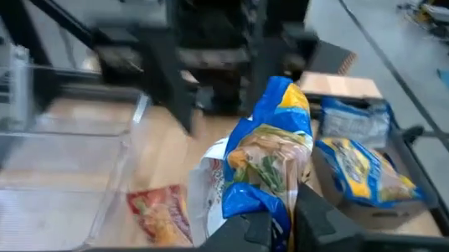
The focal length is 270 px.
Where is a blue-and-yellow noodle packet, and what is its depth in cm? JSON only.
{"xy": [372, 185], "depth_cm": 36.9}
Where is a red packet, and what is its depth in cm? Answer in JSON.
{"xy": [157, 205], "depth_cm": 37.1}
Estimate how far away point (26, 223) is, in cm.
36.9
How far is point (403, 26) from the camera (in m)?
3.29
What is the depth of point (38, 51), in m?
0.49
